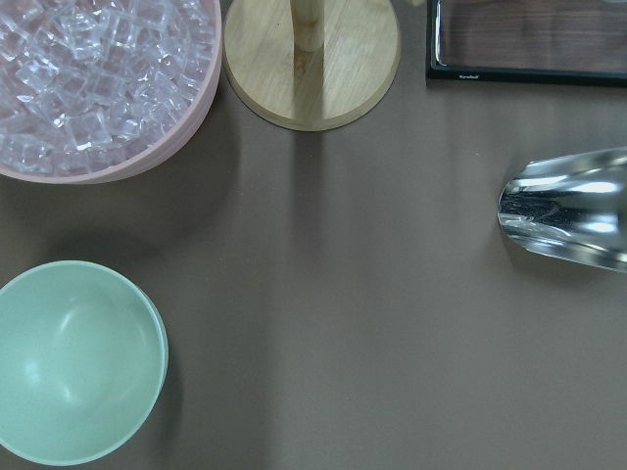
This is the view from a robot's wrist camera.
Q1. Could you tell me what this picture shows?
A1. Looking down on a grey-brown surface, it shows a pale green bowl, a pink container of clear ice-like cubes, a round wooden base with a post, a shiny metal scoop and part of a black-framed object.

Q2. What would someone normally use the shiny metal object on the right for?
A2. Scooping up things like ice

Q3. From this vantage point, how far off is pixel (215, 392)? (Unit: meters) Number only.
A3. 0.360

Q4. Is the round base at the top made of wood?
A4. Yes, it looks like light wood.

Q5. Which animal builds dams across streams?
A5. The beaver

